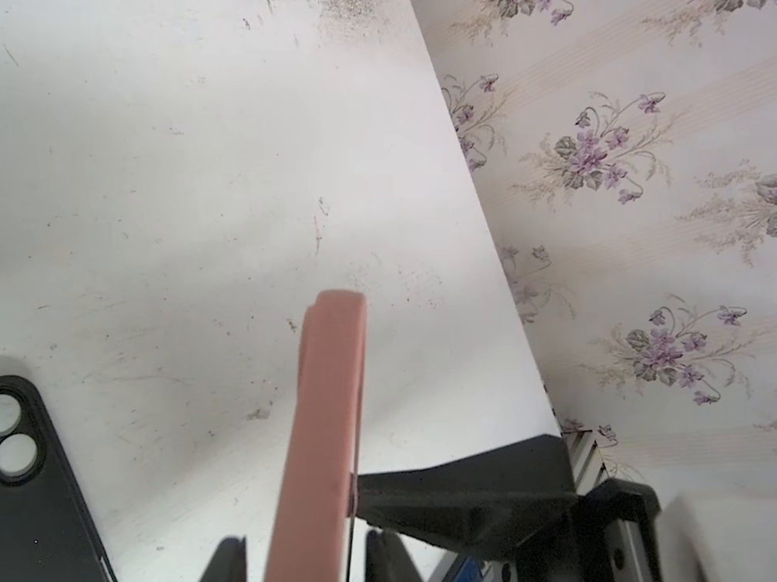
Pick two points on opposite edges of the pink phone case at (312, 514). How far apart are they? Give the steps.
Real size ≈ 1.1 cm
Endpoints: (277, 511), (348, 518)
Size in the image = sqrt((348 - 277)^2 + (518 - 511)^2) = 71 px
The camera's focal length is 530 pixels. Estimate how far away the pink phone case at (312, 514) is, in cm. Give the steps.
Depth = focal length * real size / size in the image = 530 * 1.1 / 71 = 8.2 cm
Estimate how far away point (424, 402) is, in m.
0.452
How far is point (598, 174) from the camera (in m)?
0.630
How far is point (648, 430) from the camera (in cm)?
65.7
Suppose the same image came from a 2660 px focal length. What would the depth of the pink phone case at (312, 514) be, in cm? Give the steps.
Depth = focal length * real size / size in the image = 2660 * 1.1 / 71 = 41.2 cm
